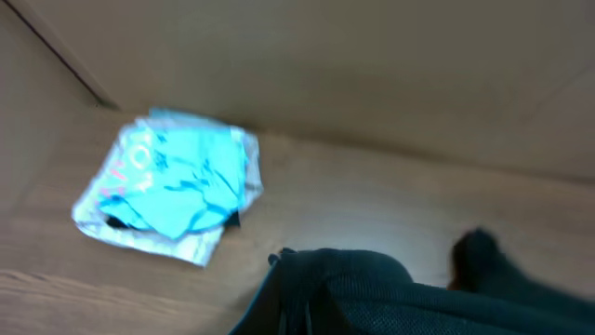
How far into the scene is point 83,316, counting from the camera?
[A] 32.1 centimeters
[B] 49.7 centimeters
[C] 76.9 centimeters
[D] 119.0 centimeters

[B] 49.7 centimeters

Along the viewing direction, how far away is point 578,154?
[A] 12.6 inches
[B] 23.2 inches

[B] 23.2 inches

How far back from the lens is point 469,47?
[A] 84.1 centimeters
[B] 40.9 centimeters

[B] 40.9 centimeters

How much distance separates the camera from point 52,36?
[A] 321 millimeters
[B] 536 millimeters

[B] 536 millimeters

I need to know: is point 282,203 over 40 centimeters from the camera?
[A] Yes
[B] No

[A] Yes

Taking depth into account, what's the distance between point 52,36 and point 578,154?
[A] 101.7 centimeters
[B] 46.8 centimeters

[A] 101.7 centimeters

